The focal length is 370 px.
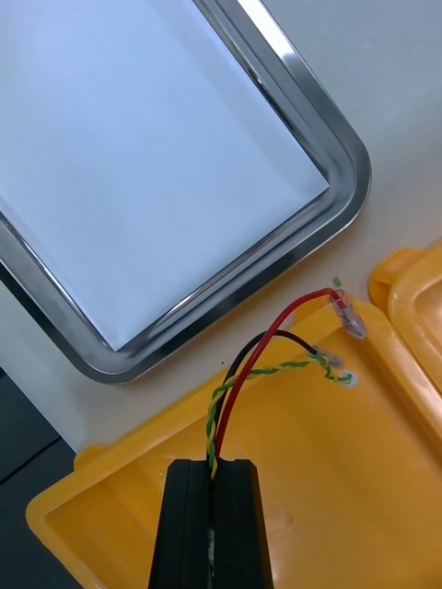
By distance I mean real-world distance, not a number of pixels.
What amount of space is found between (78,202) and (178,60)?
0.412 ft

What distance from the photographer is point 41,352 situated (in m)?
0.32

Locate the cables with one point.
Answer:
[249, 368]

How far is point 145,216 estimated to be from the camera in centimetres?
27.7

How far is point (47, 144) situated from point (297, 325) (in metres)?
0.23

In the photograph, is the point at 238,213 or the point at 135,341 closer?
the point at 238,213

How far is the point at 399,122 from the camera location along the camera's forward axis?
0.798 feet

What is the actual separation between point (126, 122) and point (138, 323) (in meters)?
0.15

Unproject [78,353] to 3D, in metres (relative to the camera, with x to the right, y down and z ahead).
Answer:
(-0.104, 0.046, 0.280)

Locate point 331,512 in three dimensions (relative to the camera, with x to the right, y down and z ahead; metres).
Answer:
(0.103, 0.191, 0.316)

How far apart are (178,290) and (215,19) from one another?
0.19m

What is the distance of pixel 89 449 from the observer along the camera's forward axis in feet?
1.10

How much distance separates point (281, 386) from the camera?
0.970 feet

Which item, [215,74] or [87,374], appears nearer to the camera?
[215,74]

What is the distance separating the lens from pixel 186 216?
273mm

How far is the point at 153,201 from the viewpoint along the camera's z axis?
27.4 centimetres

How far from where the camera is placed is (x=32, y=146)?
0.907 ft

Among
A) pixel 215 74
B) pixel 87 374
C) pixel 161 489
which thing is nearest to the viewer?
pixel 215 74
